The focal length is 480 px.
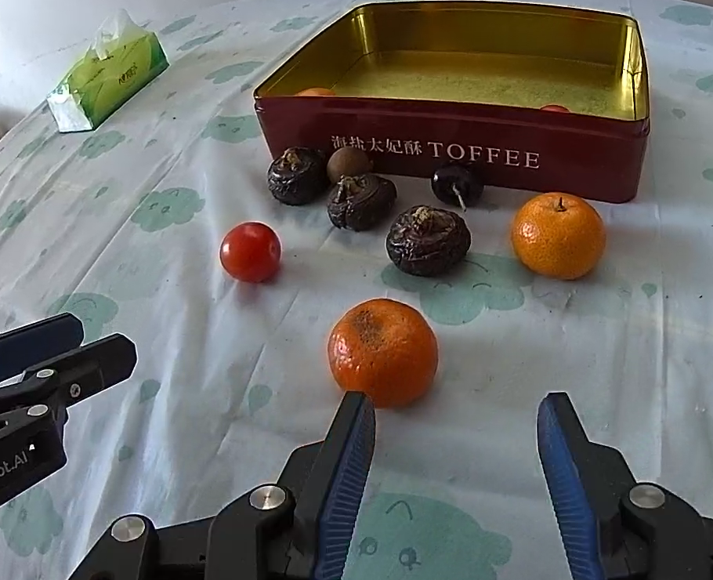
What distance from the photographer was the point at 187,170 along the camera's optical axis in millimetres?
343

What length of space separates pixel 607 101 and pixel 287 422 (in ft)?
0.971

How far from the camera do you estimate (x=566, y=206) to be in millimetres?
193

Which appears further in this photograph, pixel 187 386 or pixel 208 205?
pixel 208 205

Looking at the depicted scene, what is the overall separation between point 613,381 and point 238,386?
6.25 inches

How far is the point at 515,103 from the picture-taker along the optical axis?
1.011 feet

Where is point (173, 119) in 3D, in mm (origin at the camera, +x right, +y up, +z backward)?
(-179, 156, -415)

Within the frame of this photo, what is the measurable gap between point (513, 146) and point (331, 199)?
0.328 ft

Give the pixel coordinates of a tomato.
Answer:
[554,108]

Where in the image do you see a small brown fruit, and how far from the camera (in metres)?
(349,162), 0.266 metres

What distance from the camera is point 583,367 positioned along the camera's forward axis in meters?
0.176

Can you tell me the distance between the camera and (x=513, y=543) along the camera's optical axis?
14.2 centimetres

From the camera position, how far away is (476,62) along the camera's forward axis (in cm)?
35.8

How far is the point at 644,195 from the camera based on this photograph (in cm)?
22.7

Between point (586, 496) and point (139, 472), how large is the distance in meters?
0.190

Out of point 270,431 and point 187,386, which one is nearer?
point 270,431

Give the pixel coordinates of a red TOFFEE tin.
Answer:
(458, 146)

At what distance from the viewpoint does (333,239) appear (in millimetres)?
257

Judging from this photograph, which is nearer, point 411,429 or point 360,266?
point 411,429

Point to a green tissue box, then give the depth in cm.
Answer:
[107, 74], 45.7 cm

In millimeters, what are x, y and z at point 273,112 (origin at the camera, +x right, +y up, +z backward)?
(-54, 108, -283)
